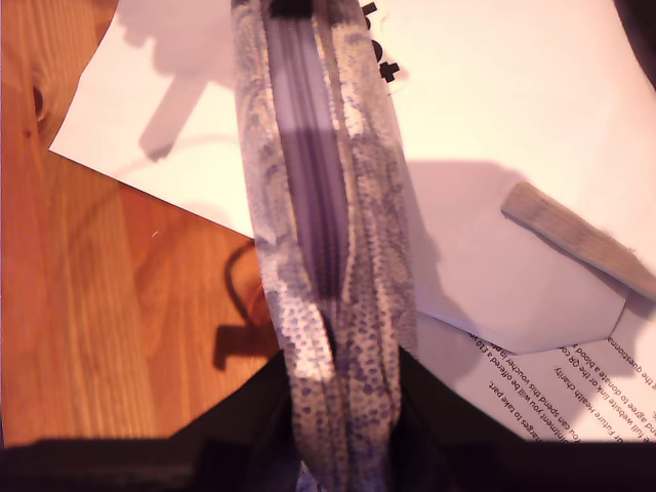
[INFO] the point at <641, 254> depth estimate: 197mm
[INFO] camera depth of the point at <28, 362>: 244mm
[INFO] the point at <442, 224> depth from viewpoint: 215mm
[INFO] Euclidean distance the point at <612, 357> to the point at <28, 362>: 281mm
